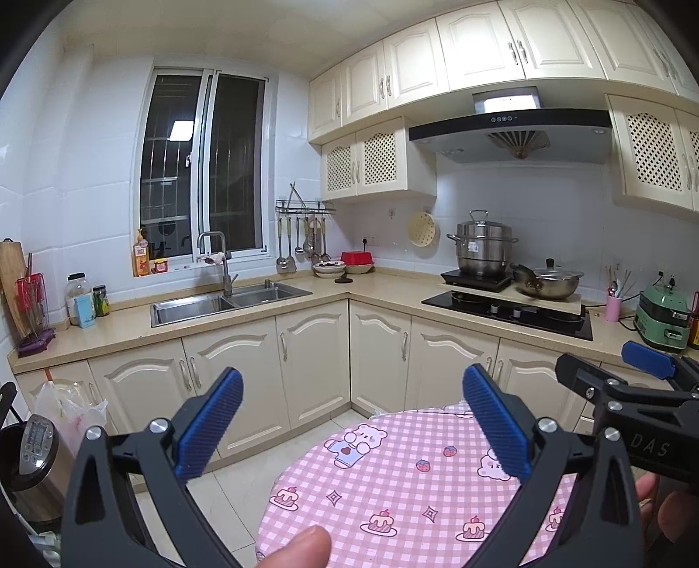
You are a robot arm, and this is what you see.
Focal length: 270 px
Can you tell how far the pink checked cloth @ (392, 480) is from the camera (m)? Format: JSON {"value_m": 0.383}
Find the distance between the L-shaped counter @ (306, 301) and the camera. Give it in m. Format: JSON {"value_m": 1.256}
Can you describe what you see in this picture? I see a kitchen with cream cabinets, a counter with a sink and a stove, and a round surface covered in a pink checked cloth in front of my gripper.
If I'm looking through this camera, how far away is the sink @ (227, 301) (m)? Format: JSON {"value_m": 1.272}
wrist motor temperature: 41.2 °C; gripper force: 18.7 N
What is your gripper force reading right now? 18.7 N
